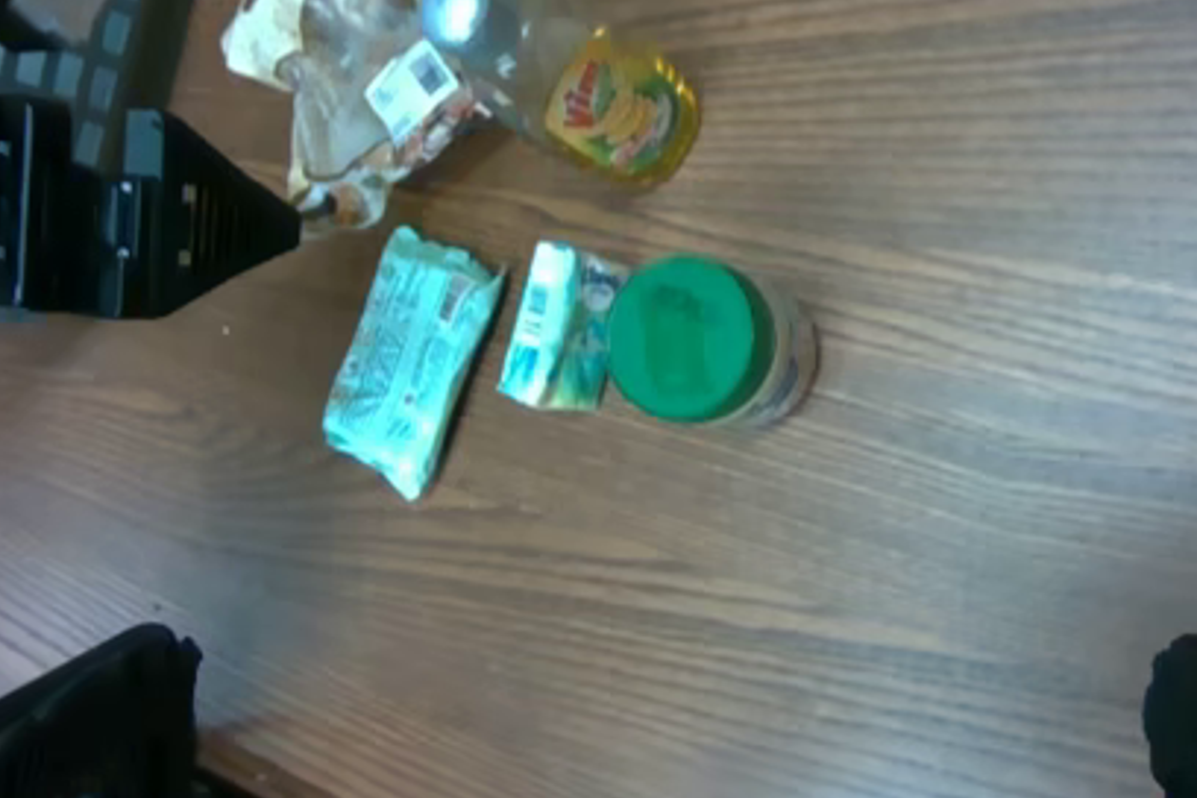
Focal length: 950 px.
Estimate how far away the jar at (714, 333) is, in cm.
36.7
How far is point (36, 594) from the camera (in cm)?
64.9
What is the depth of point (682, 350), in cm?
37.1
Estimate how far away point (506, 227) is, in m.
0.517
